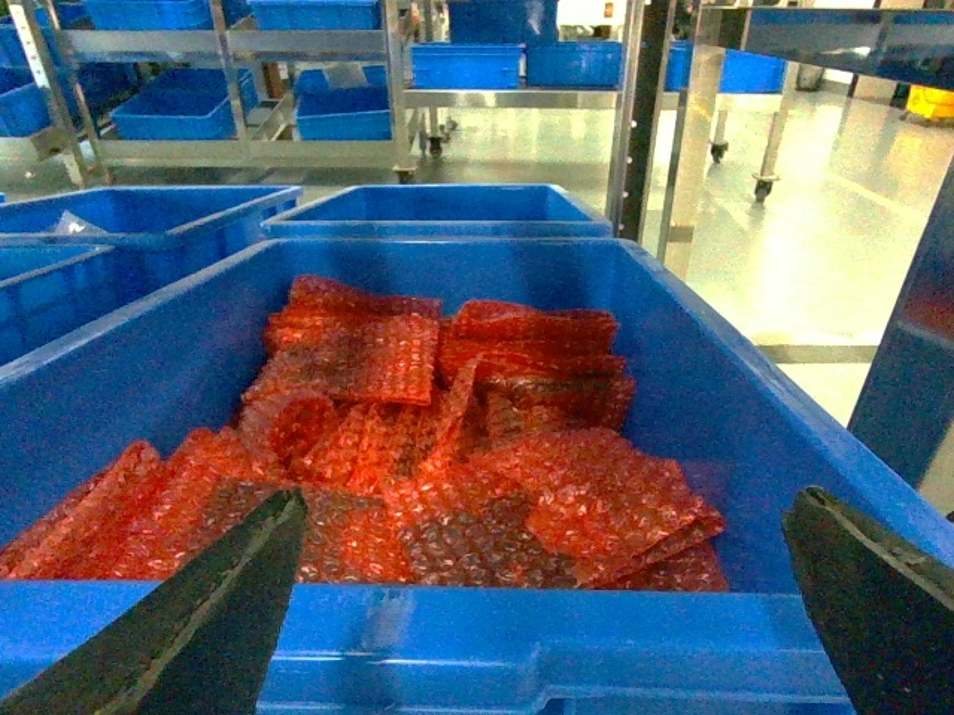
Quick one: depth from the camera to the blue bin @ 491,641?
12.7 centimetres
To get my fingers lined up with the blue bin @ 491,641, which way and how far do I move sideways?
left by 0.8 centimetres
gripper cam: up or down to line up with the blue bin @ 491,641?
down
